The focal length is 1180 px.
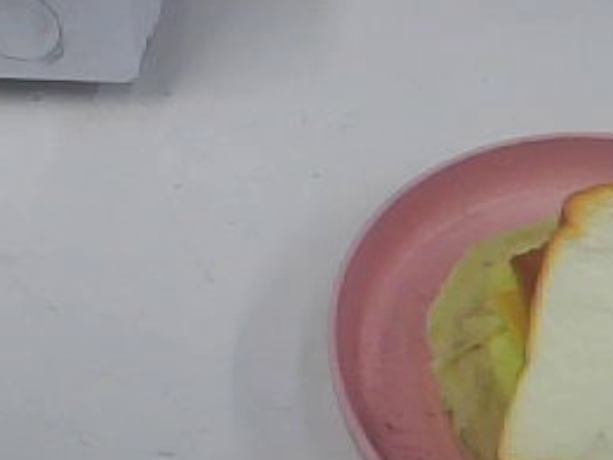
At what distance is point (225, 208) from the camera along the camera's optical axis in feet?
1.607

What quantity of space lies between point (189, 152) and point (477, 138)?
0.126 m

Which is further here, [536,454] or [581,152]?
[581,152]

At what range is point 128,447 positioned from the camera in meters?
0.414

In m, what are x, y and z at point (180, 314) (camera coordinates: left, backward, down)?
(0.048, -0.452, 0.032)

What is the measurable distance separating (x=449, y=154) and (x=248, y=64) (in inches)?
4.26

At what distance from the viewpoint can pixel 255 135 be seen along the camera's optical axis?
520 millimetres

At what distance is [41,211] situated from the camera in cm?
49.2

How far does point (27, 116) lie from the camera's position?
0.532 meters

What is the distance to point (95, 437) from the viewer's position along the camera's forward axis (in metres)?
0.416

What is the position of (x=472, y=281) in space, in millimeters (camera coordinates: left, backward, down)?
(-61, -431, 19)

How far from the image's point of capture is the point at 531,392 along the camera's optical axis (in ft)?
1.187

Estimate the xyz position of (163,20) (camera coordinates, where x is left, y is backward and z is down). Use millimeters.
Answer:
(68, -577, -100)

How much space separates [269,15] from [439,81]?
94mm

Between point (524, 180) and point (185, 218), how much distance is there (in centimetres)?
14.0

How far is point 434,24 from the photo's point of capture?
1.876ft

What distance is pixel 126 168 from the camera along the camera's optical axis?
1.666 feet

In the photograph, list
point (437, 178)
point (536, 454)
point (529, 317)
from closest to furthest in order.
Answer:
point (536, 454)
point (529, 317)
point (437, 178)

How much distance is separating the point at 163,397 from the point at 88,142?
0.141m

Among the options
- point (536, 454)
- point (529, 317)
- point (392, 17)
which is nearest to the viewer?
point (536, 454)

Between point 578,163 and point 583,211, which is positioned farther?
point 578,163

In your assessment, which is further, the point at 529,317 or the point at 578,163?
the point at 578,163

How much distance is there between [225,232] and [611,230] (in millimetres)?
159
